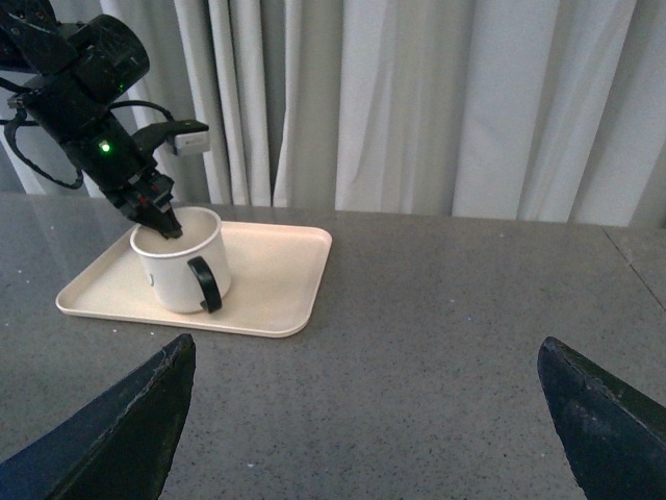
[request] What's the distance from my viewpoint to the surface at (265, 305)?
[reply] 48.6 cm
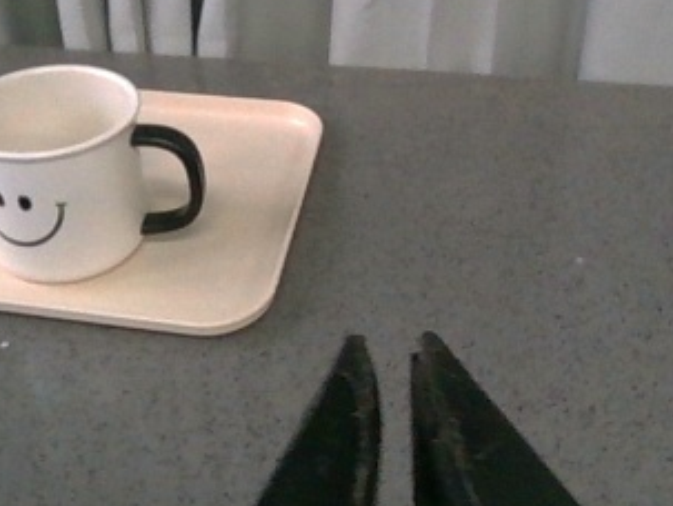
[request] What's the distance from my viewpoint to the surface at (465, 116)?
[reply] 62.5 cm
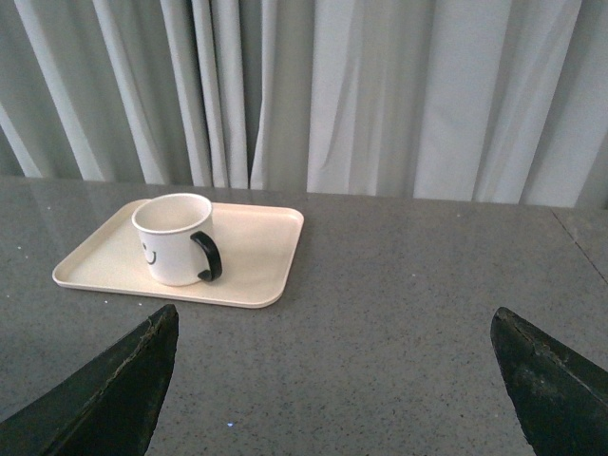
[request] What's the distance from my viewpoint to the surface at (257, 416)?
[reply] 32.9 cm
